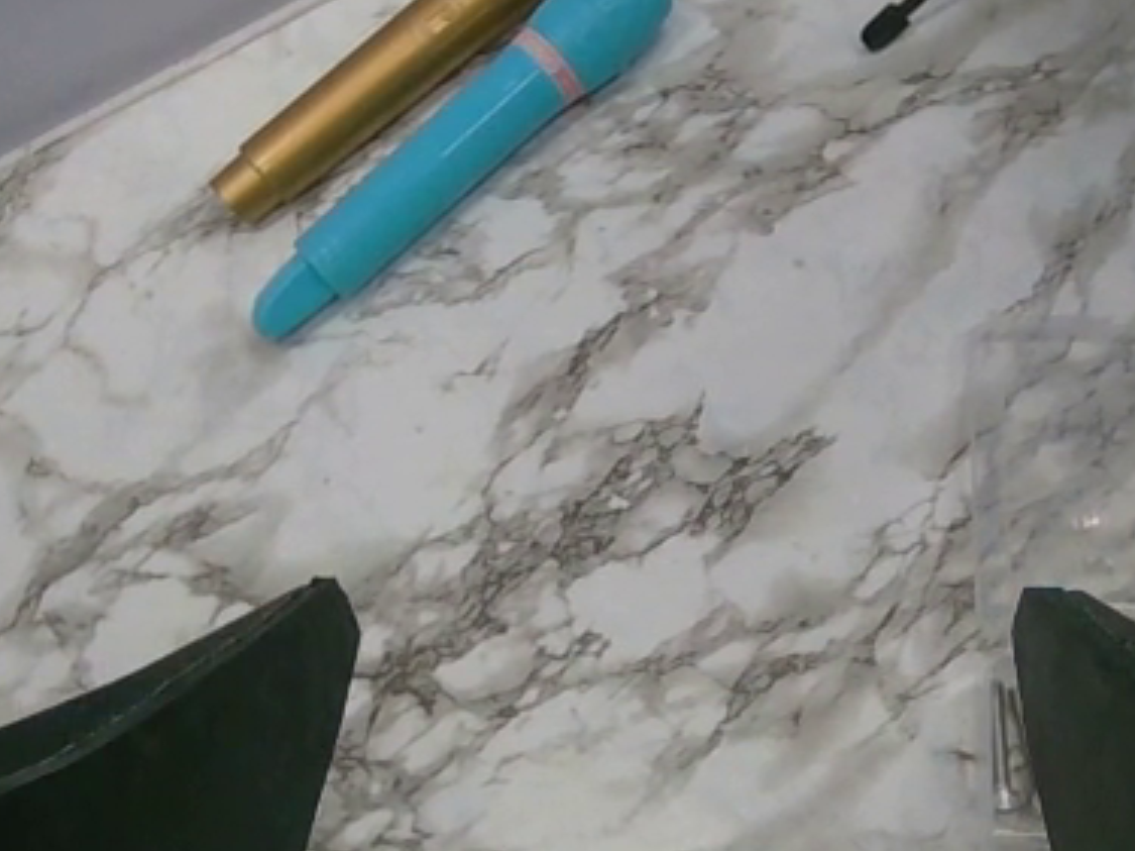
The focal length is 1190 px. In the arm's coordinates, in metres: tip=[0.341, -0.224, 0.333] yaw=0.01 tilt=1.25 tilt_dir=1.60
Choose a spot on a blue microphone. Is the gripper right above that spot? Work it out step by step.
Blue microphone: at (594, 25)
Going straight down, the gripper lands at: (779, 829)
Gap right in the picture ≈ -0.074 m
Gap up in the picture ≈ 0.334 m
Picture right, in the arm's axes = (cos(yaw), sin(yaw)) = (cos(0.01), sin(0.01)) = (1.000, 0.010)
Picture up, in the arm's axes = (-sin(yaw), cos(yaw)) = (-0.010, 1.000)
Move = gap right · picture right + gap up · picture up = -0.074 · (1.000, 0.010) + 0.334 · (-0.010, 1.000) = (-0.077, 0.333) m
Goal = tip + move = (0.341, -0.224) + (-0.077, 0.333) = (0.264, 0.109) m
Distance to move = √((-0.077)² + 0.333²) = 0.342 m
Lined up (within 0.02 m)? 0.342 ≥ 0.02, so no
